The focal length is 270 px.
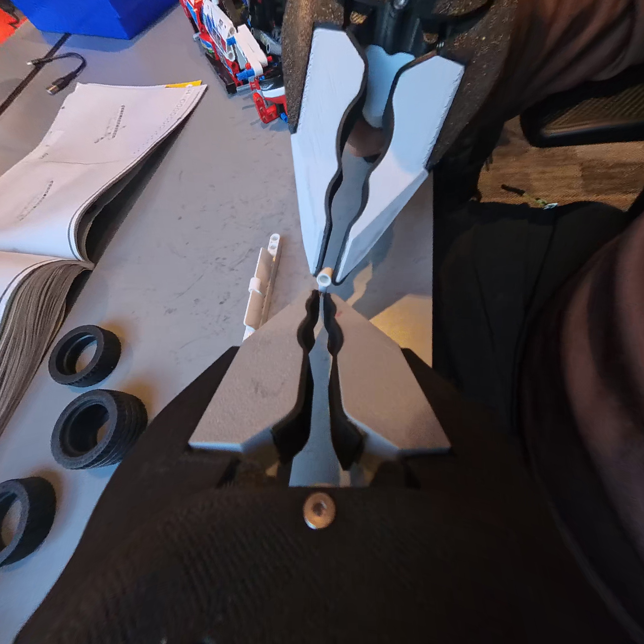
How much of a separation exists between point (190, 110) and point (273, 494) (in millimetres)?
388

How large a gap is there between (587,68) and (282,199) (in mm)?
247

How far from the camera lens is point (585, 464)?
0.543ft

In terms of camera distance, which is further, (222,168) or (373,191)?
(222,168)

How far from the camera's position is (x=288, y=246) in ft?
0.682

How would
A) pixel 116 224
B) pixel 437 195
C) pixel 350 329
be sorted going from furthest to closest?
pixel 437 195 → pixel 116 224 → pixel 350 329

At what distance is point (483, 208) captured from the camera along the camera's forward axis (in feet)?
0.960

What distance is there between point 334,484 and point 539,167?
135.3cm

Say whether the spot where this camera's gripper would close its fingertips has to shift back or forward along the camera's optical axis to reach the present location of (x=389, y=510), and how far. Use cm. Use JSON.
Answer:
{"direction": "back", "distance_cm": 10.3}

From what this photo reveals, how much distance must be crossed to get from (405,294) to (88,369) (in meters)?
0.215

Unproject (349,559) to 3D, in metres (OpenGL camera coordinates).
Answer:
(0.004, -0.039, -0.044)

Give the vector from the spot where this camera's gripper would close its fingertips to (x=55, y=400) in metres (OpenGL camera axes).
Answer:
(-0.187, -0.070, -0.038)

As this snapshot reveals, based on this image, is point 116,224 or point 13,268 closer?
point 13,268

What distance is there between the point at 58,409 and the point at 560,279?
0.406 m

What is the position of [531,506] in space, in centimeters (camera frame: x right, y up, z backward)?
(4.2, -3.7, -5.4)

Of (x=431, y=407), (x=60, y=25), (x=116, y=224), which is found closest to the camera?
(x=431, y=407)

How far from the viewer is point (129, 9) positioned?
384 millimetres

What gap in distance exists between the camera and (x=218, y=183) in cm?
24.9

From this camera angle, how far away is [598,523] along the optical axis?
0.160 meters

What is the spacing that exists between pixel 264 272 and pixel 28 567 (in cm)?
21.4

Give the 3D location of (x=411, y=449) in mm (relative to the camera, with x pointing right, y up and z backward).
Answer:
(21, -30, -64)

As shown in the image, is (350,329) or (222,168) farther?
(222,168)

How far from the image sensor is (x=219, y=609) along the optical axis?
1.55 inches

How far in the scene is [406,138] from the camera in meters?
0.117

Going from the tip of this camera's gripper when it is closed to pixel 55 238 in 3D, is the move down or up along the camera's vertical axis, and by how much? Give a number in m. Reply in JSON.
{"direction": "up", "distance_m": 0.053}

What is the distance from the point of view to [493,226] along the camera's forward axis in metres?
0.274

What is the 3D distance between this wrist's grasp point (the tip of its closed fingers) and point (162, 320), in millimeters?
129
